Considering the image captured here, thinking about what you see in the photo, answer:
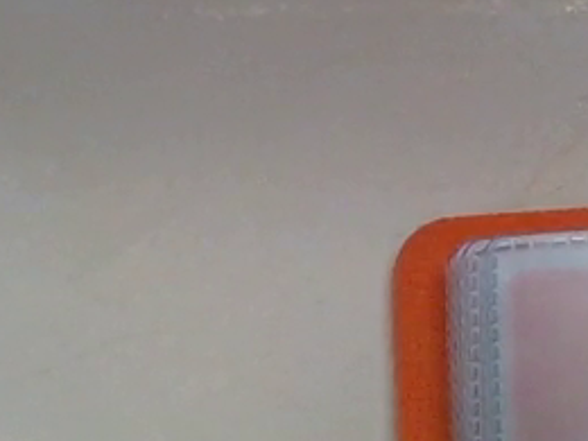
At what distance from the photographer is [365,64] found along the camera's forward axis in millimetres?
119

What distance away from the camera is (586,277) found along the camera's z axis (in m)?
0.11

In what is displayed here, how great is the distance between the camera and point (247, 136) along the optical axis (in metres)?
0.12

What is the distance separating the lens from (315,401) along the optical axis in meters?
0.11

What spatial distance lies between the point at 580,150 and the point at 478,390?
3.4cm

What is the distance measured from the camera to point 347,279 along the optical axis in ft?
0.37

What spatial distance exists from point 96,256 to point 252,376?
0.03 m

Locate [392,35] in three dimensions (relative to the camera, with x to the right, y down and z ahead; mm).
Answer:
(13, -24, 120)

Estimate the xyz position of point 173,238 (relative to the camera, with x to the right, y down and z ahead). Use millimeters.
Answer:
(-15, 3, 116)

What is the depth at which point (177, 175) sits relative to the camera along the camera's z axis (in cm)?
11.8

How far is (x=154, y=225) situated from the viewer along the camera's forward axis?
0.12m

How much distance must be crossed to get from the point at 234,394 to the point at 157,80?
4.2 centimetres

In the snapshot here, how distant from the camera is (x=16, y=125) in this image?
0.400 feet

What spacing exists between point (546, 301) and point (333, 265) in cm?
2.7

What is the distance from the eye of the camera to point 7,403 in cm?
11.3

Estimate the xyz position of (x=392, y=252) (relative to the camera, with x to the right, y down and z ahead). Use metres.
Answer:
(0.013, 0.004, 0.113)

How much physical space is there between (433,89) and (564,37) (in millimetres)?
19
